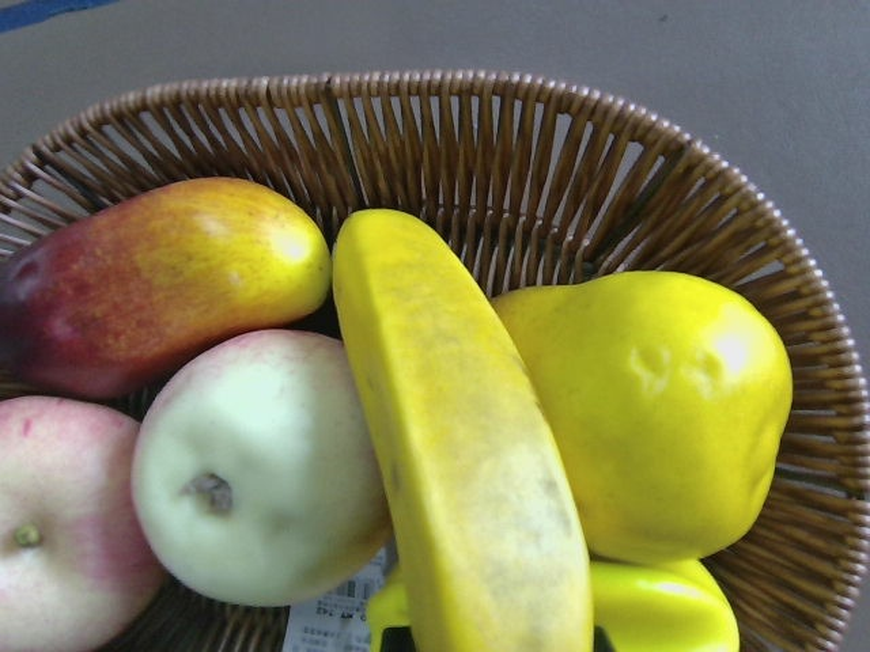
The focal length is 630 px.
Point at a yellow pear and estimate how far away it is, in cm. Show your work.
Location: (639, 406)
Edges: (619, 274), (725, 546)
Size in the image = √((725 - 619)² + (546 - 274)²) = 292 px
Physical size ≈ 7.1 cm
Depth = focal length · physical size / size in the image = 630 · 7.1 / 292 = 15.3 cm
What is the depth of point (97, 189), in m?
0.227
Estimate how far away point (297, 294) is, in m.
0.194
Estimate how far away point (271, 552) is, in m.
0.163
